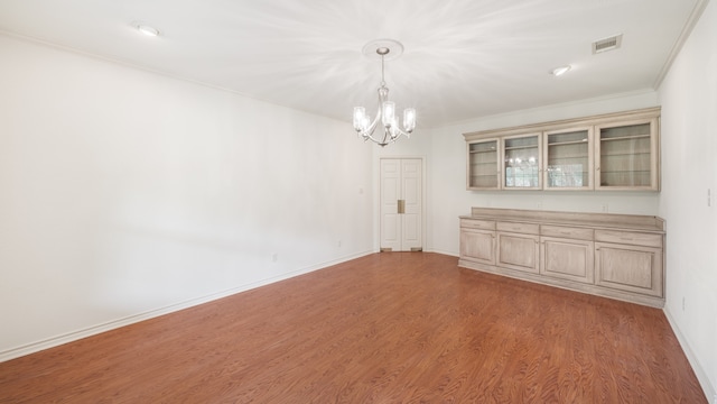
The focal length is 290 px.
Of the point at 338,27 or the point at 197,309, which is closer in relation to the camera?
the point at 338,27

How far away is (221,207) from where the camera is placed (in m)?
3.88

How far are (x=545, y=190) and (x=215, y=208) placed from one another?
4.87 metres

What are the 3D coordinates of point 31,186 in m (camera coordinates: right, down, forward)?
(-2.88, -0.13, 2.59)

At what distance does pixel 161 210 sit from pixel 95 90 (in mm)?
1320

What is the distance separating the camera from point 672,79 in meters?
3.04

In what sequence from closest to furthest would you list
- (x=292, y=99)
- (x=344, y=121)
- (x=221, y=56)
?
(x=221, y=56)
(x=292, y=99)
(x=344, y=121)

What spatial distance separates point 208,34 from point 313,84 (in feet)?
4.49

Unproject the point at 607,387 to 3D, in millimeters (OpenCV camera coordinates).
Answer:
(1775, 1320, 2096)

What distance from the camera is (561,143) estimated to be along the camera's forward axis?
14.8 feet

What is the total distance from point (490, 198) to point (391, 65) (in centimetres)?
347

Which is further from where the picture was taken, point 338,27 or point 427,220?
point 427,220

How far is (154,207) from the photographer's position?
3.29 metres

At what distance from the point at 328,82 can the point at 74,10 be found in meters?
2.25

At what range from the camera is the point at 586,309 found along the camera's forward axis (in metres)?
3.44

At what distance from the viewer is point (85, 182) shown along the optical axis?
285cm

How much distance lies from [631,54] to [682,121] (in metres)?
0.80

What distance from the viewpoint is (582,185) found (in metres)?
4.30

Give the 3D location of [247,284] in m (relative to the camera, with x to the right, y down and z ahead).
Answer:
(-1.57, 1.16, 4.16)

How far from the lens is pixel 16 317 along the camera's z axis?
2525 millimetres

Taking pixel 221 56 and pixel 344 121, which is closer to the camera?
pixel 221 56

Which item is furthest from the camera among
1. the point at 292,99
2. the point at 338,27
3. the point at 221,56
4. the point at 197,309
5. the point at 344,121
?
the point at 344,121

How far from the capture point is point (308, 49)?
9.12 ft
